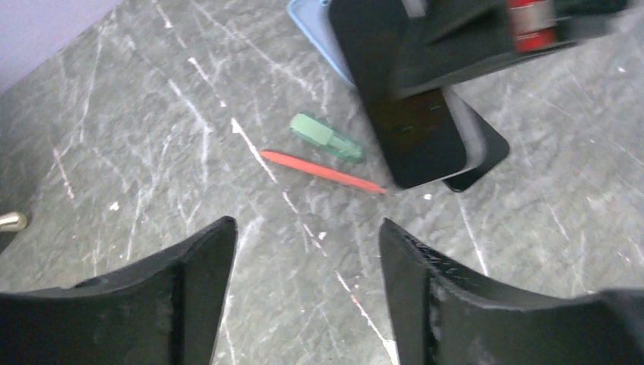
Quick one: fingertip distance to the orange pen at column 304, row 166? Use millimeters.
201 millimeters
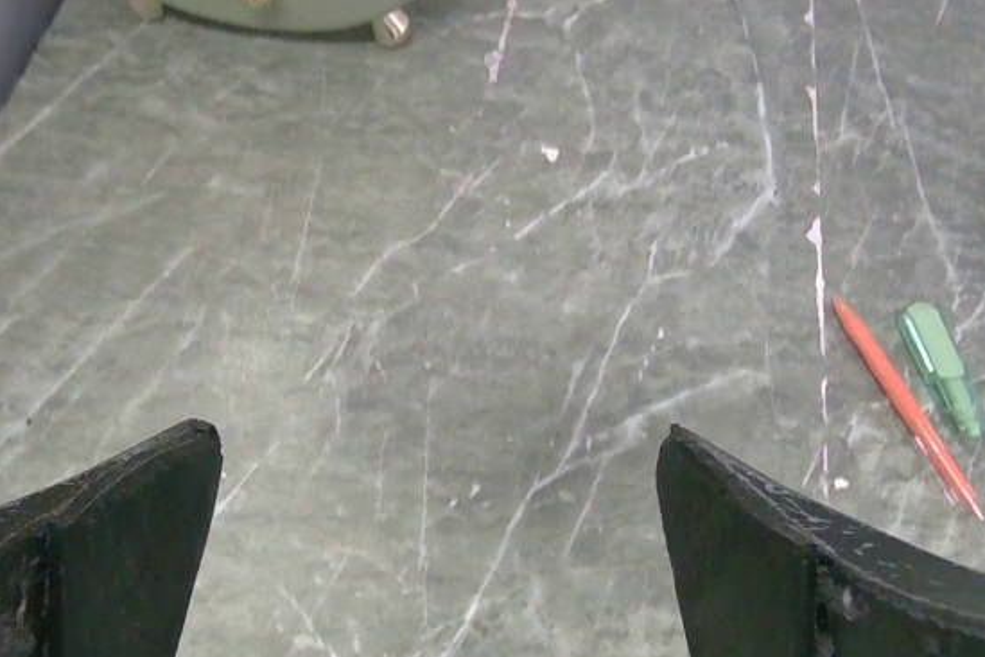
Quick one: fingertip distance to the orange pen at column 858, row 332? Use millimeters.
391 millimeters
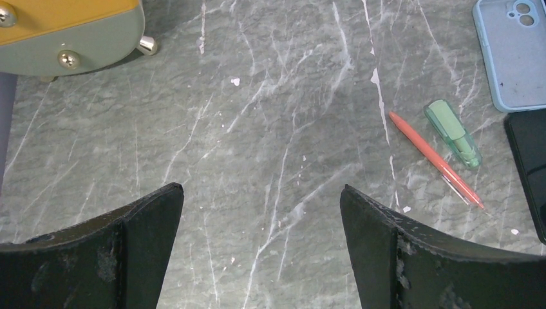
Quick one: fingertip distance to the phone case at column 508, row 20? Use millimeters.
403 millimeters
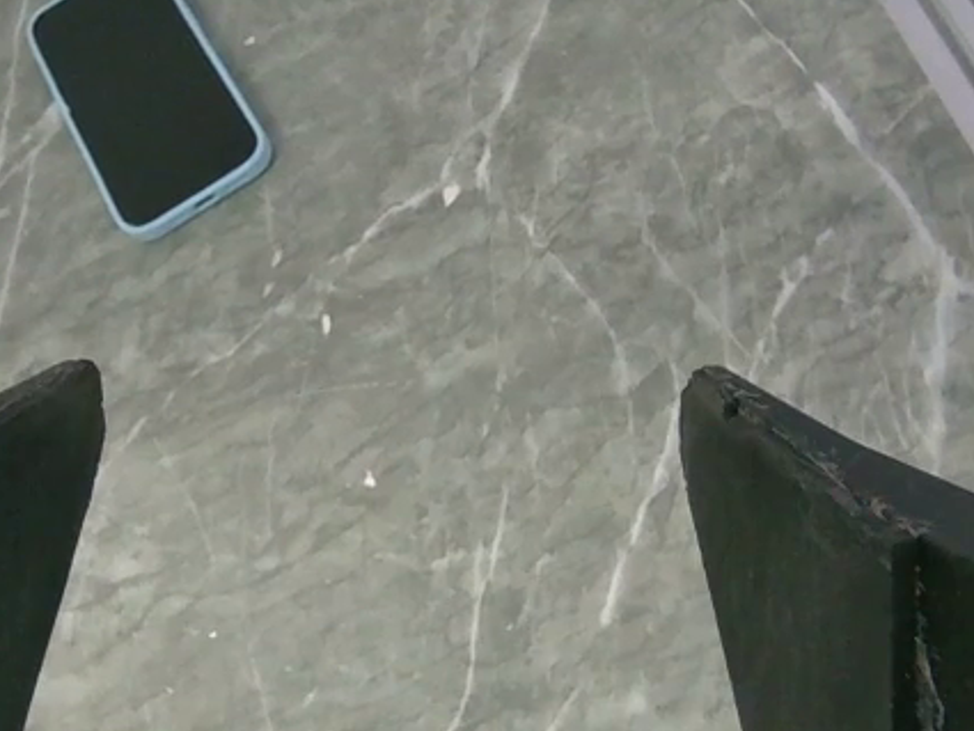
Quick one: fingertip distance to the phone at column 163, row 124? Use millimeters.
330 millimeters
